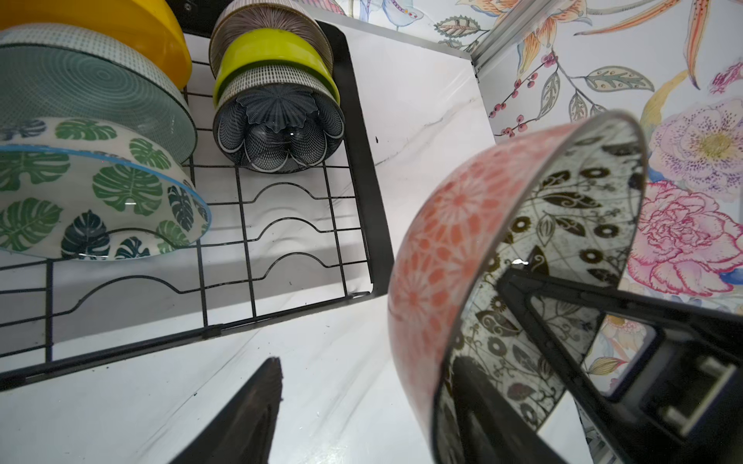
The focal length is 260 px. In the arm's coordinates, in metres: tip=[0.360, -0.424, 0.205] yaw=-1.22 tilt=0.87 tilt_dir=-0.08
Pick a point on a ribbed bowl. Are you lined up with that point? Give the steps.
Ribbed bowl: pixel (269, 20)
Where the gripper would land if lowered vertically: (365, 376)
Offset right in the picture ~ -0.047 m
Offset up in the picture ~ 0.236 m
Picture right, in the arm's axes = (cos(yaw), sin(yaw)) = (cos(-1.22), sin(-1.22)) = (0.344, -0.939)
Picture up, in the arm's axes = (-sin(yaw), cos(yaw)) = (0.939, 0.344)
Move = offset right * picture right + offset up * picture up = -0.047 * (0.344, -0.939) + 0.236 * (0.939, 0.344) = (0.205, 0.125) m
Target = tip + move = (0.360, -0.424) + (0.205, 0.125) = (0.565, -0.299) m
Length of the move = sqrt(0.205**2 + 0.125**2) = 0.240 m
Lined up (within 0.02 m)? 0.240 >= 0.02, so no
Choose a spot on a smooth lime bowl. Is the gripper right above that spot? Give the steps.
Smooth lime bowl: pixel (273, 52)
Where the gripper would land if lowered vertically: (365, 376)
Offset right in the picture ~ -0.041 m
Offset up in the picture ~ 0.202 m
Picture right, in the arm's axes = (cos(yaw), sin(yaw)) = (cos(-1.22), sin(-1.22)) = (0.344, -0.939)
Picture up, in the arm's axes = (-sin(yaw), cos(yaw)) = (0.939, 0.344)
Move = offset right * picture right + offset up * picture up = -0.041 * (0.344, -0.939) + 0.202 * (0.939, 0.344) = (0.176, 0.108) m
Target = tip + move = (0.360, -0.424) + (0.176, 0.108) = (0.536, -0.316) m
Length of the move = sqrt(0.176**2 + 0.108**2) = 0.206 m
Lined up (within 0.02 m)? 0.206 >= 0.02, so no
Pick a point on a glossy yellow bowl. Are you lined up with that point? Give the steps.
Glossy yellow bowl: pixel (120, 32)
Where the gripper would land if lowered vertically: (365, 376)
Offset right in the picture ~ -0.139 m
Offset up in the picture ~ 0.198 m
Picture right, in the arm's axes = (cos(yaw), sin(yaw)) = (cos(-1.22), sin(-1.22)) = (0.344, -0.939)
Picture up, in the arm's axes = (-sin(yaw), cos(yaw)) = (0.939, 0.344)
Move = offset right * picture right + offset up * picture up = -0.139 * (0.344, -0.939) + 0.198 * (0.939, 0.344) = (0.138, 0.199) m
Target = tip + move = (0.360, -0.424) + (0.138, 0.199) = (0.498, -0.225) m
Length of the move = sqrt(0.138**2 + 0.199**2) = 0.242 m
Lined up (within 0.02 m)? 0.242 >= 0.02, so no
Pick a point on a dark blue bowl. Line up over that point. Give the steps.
Dark blue bowl: pixel (281, 128)
Where the gripper would land if lowered vertically: (365, 376)
Offset right in the picture ~ -0.020 m
Offset up in the picture ~ 0.202 m
Picture right, in the arm's axes = (cos(yaw), sin(yaw)) = (cos(-1.22), sin(-1.22)) = (0.344, -0.939)
Picture up, in the arm's axes = (-sin(yaw), cos(yaw)) = (0.939, 0.344)
Move = offset right * picture right + offset up * picture up = -0.020 * (0.344, -0.939) + 0.202 * (0.939, 0.344) = (0.183, 0.088) m
Target = tip + move = (0.360, -0.424) + (0.183, 0.088) = (0.543, -0.336) m
Length of the move = sqrt(0.183**2 + 0.088**2) = 0.203 m
Lined up to begin with (within 0.02 m)? 0.203 >= 0.02, so no
